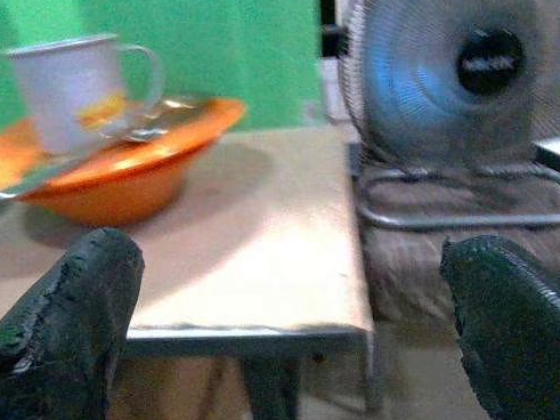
which one closer to camera, the spot at pixel column 235, row 255 or the spot at pixel column 260, row 188? Answer: spot at pixel column 235, row 255
Give the depth of the spot at pixel column 35, row 26 relative to the camera. Answer in centimeters. Answer: 48.5
Depth reading at the spot at pixel column 408, row 166? Answer in centimeters. Answer: 90.7
the depth at the spot at pixel column 121, row 77? Answer in centimeters. Answer: 34.1
Say which is nearer to the lens: the spot at pixel column 282, row 231 or the spot at pixel column 189, row 110. Answer: spot at pixel column 282, row 231
